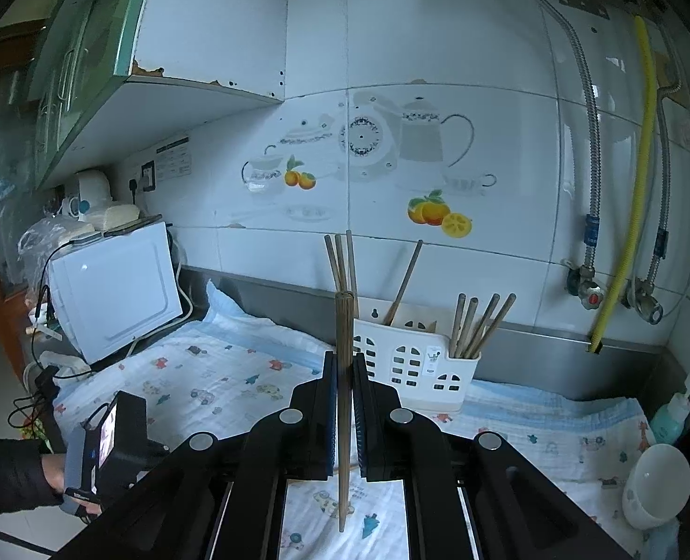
Does the camera see the white microwave at [111, 288] at a greater distance than the spot at pixel [331, 370]?

yes

Tell me: the spot at pixel [475, 137] or the spot at pixel [102, 336], which is nearer the camera?

spot at pixel [475, 137]

Any idea how far the spot at pixel [331, 370] is from the white microwave at [111, 288] (centimeters)? Number only.

60.1

Say whether the spot at pixel [500, 303] sits closer to the lens than the spot at pixel [173, 142] does.

yes

Looking at this photo, what's the depth of the spot at pixel [446, 444] (centimeters)? Number only.

6.7

Need depth of the spot at pixel [366, 148] from the camera. Answer in centimeters. Number only.

41.7

distance from the spot at pixel [446, 444] to the spot at pixel [102, 336] (centimeters)? Number only.

66.6

